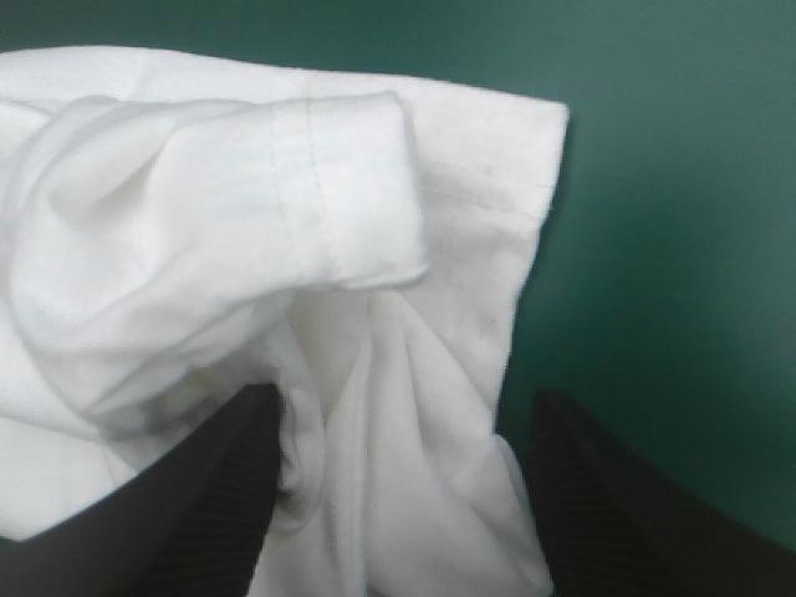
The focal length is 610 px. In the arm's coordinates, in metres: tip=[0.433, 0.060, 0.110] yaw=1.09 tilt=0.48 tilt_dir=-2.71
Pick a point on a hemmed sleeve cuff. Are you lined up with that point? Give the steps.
Hemmed sleeve cuff: at (350, 187)
Going straight down, the gripper lands at: (418, 418)
Error right in the image: about -0.001 m
Error up in the image: about 0.047 m
Image right, in the arm's axes = (cos(yaw), sin(yaw)) = (cos(1.09), sin(1.09)) = (0.462, 0.887)
Image up, in the arm's axes = (-sin(yaw), cos(yaw)) = (-0.887, 0.462)
Move = error right * image right + error up * image up = -0.001 * (0.462, 0.887) + 0.047 * (-0.887, 0.462) = (-0.042, 0.021) m
Goal = tip + move = (0.433, 0.060) + (-0.042, 0.021) = (0.391, 0.081) m
Length of the move = sqrt((-0.042)^2 + 0.021^2) = 0.047 m
Lined up (within 0.02 m)? 0.047 >= 0.02, so no
